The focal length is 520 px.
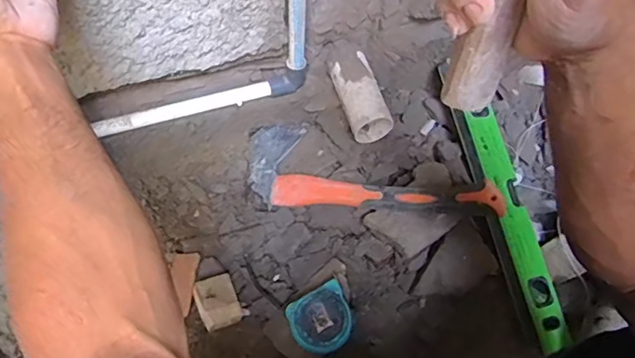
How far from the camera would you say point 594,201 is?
1.163 ft

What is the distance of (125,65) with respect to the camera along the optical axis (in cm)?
63.6

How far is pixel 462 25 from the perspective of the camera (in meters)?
0.279

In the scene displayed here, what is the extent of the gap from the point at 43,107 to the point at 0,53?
50mm

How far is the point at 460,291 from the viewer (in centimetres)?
73.1

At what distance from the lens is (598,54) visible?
27.3 cm

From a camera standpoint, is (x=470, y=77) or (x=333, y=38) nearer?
(x=470, y=77)

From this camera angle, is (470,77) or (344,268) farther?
(344,268)

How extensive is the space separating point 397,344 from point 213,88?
0.456 m

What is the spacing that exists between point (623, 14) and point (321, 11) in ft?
1.685

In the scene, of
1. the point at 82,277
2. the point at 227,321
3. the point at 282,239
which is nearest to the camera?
the point at 82,277

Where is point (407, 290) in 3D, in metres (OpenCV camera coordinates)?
(0.129, 0.160, 0.739)

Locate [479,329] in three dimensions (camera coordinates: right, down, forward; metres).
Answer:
(0.231, 0.215, 0.736)

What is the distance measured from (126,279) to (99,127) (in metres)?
0.452

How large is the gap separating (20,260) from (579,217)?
0.375m

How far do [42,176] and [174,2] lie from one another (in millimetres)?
316

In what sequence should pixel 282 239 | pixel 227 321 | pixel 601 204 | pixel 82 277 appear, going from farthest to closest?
pixel 282 239
pixel 227 321
pixel 601 204
pixel 82 277

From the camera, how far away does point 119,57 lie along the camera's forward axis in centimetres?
62.5

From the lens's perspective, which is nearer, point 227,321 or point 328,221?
point 227,321

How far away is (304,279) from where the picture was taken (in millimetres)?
735

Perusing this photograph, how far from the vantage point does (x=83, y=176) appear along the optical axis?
1.145 feet

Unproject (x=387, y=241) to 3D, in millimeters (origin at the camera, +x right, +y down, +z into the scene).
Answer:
(101, 90, 739)

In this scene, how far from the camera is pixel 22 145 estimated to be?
0.344m
